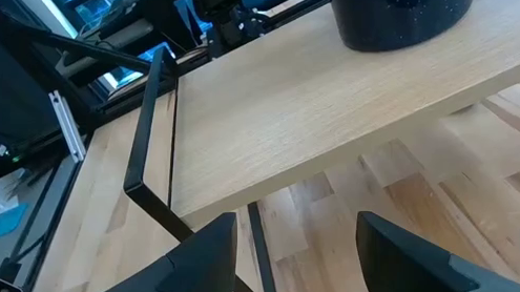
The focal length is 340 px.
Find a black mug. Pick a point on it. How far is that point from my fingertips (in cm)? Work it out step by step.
Where the fingertips would meet: pixel (302, 225), depth: about 10.9 cm
Black mug: pixel (394, 11), depth: about 20.9 cm
Forward = object depth - fingertip depth = 20.9 - 10.9 = 10.0 cm
Right of the fingertips: about 6.7 cm
Down from the fingertips: about -11.5 cm
Distance = sqrt(forward^2 + right^2 + down^2) = sqrt(10.0^2 + 6.7^2 + (-11.5)^2) = 16.6 cm
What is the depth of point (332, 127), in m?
0.193
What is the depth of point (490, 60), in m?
0.180
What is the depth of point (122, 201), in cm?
50.0
